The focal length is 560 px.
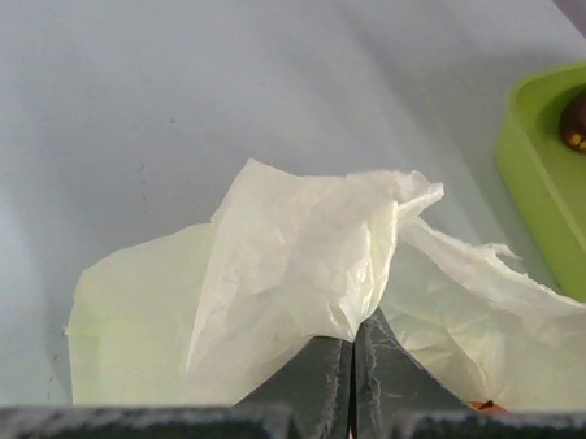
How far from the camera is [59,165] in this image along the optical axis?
504 millimetres

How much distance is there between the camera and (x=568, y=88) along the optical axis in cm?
60.5

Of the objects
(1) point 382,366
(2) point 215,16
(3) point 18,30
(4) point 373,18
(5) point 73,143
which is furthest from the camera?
(4) point 373,18

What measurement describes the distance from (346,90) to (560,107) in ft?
0.825

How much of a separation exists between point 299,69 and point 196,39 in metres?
0.109

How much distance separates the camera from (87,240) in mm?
476

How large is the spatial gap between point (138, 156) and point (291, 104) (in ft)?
0.532

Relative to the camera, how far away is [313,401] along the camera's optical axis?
80 mm

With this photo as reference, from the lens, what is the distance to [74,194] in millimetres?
493

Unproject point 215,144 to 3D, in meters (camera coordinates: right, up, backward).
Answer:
(-0.071, 0.070, -0.543)

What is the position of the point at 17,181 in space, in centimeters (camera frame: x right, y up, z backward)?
(-22.4, 3.1, -49.0)

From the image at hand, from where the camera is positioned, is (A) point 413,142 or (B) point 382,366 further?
(A) point 413,142

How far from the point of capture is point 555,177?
604 mm

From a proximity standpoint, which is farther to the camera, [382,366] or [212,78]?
[212,78]

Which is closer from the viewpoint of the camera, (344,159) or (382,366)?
(382,366)

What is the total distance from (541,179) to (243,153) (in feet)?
0.928

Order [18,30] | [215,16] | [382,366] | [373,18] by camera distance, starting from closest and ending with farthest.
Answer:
[382,366] → [18,30] → [215,16] → [373,18]

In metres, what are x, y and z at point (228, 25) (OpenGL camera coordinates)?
(-0.067, 0.208, -0.620)

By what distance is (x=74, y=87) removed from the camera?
0.545 m

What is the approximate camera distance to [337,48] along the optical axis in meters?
0.636

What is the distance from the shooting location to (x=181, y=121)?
0.549 meters

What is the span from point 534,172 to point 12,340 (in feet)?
1.510

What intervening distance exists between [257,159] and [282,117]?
58 millimetres
